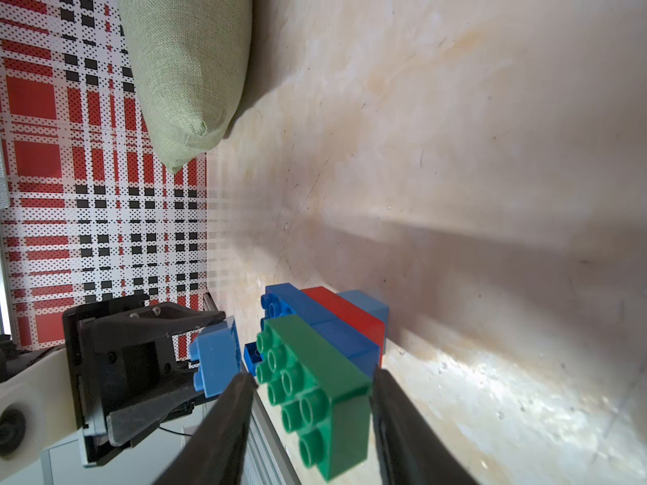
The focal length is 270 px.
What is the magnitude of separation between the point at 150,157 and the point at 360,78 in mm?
677

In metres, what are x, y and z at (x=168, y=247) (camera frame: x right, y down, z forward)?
(-0.426, 0.011, 0.720)

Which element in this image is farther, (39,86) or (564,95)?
(39,86)

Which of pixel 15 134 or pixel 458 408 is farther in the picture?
pixel 15 134

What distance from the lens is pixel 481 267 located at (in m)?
0.12

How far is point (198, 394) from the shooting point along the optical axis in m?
0.18

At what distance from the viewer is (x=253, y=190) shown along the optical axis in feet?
1.25

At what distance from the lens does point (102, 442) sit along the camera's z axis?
0.588 ft

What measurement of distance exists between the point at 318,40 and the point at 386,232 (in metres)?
0.17

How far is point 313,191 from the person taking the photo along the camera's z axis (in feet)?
0.79

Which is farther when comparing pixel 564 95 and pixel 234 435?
pixel 564 95

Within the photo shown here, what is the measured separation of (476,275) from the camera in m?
0.13

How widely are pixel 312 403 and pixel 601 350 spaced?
9.6cm

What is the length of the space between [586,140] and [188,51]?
0.945ft

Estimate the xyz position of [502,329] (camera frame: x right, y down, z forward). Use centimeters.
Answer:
(7.5, 3.4, 12.0)

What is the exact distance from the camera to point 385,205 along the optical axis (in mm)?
169

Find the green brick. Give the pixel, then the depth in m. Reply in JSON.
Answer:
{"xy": [320, 385], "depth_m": 0.089}

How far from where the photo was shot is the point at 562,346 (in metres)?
0.10
